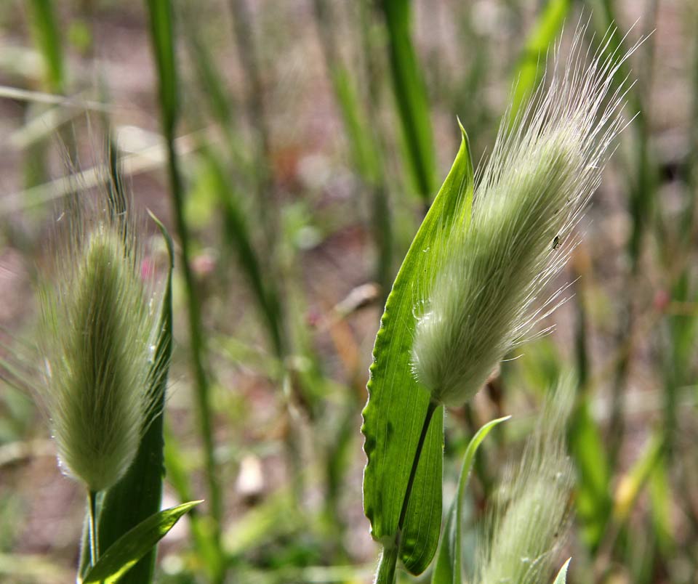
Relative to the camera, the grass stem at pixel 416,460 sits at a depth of 0.123 metres.
